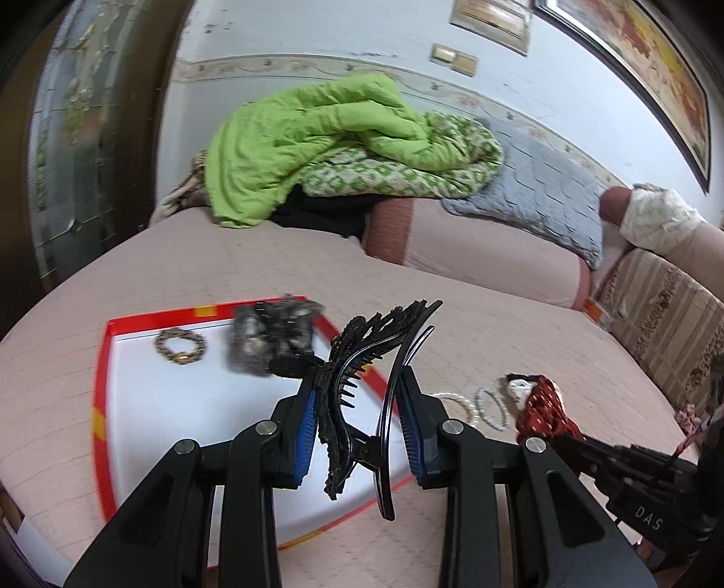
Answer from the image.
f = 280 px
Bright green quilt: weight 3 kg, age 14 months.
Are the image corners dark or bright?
The corners are dark, with a rounded vignette around the view.
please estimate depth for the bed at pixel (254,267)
475mm
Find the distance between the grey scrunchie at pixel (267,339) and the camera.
255mm
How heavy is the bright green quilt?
The bright green quilt weighs 3 kg.
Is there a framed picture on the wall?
Yes, a framed picture hangs at the upper right.
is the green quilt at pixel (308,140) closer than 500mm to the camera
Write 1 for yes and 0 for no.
0
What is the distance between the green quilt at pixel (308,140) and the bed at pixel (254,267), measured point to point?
388mm
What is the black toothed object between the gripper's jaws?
It looks like a black plastic hair claw clip.
